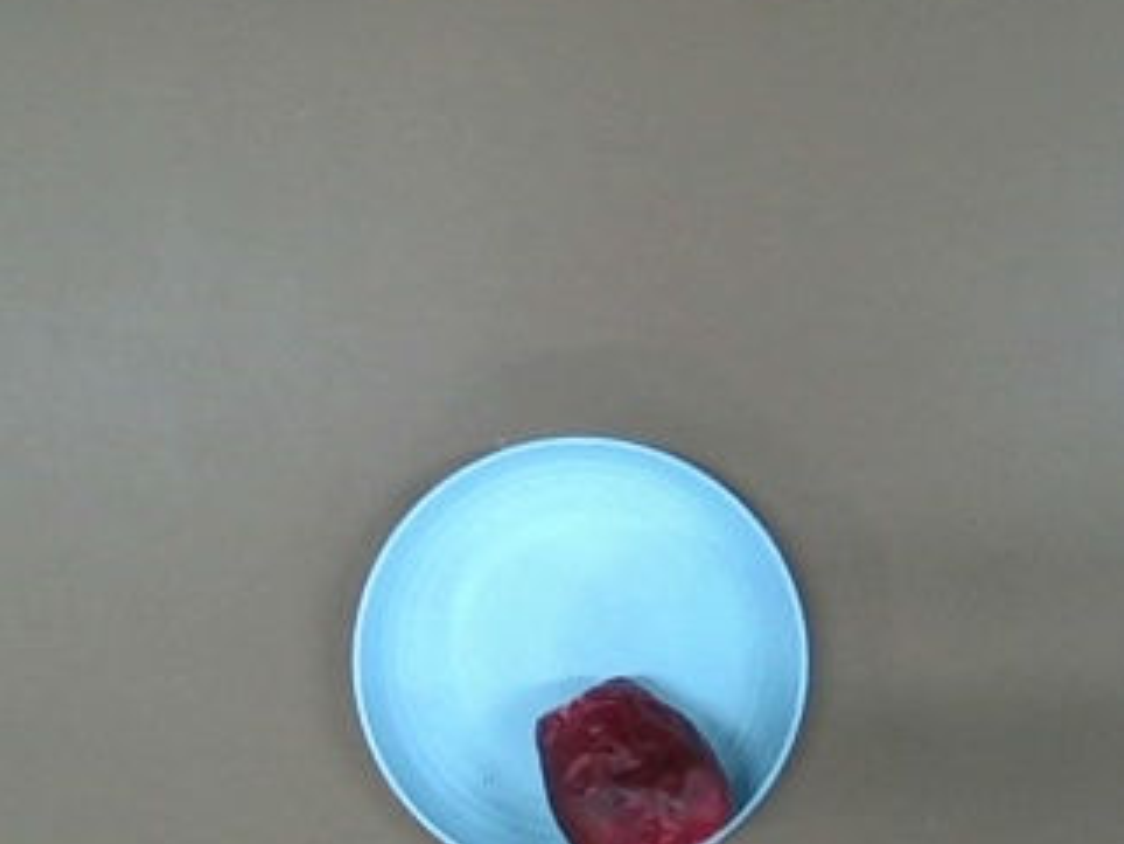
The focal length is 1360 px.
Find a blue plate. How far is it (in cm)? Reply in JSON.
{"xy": [569, 562], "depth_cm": 60.9}
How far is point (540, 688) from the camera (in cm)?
61.2
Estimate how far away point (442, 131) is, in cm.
60.4
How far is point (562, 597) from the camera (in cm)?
61.0
